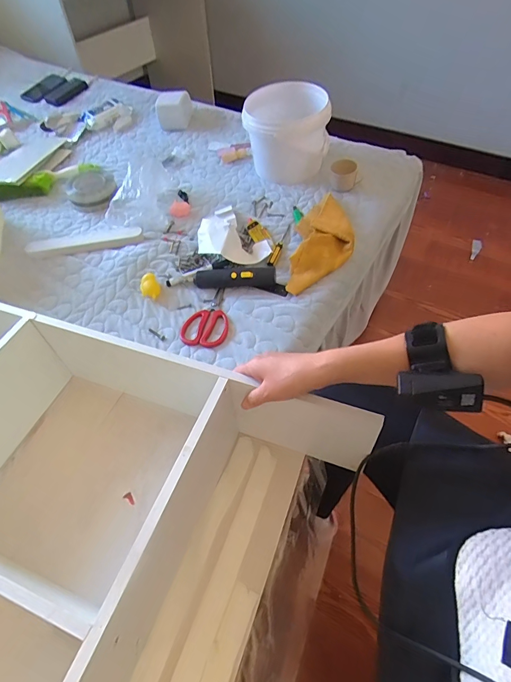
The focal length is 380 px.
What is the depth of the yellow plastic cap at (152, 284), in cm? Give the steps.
Edges: (152, 272), (152, 299)
Real size ~ 5.3 cm
Size in pixels = 299 - 272 = 27 px
Distance = focal length * real size / size in pixels = 380 * 5.3 / 27 = 74.6 cm
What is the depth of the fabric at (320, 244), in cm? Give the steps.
Edges: (350, 221), (285, 286)
Real size ~ 19.0 cm
Size in pixels = sqrt((350 - 285)**2 + (286 - 221)**2) = 92 px
Distance = focal length * real size / size in pixels = 380 * 19.0 / 92 = 78.5 cm
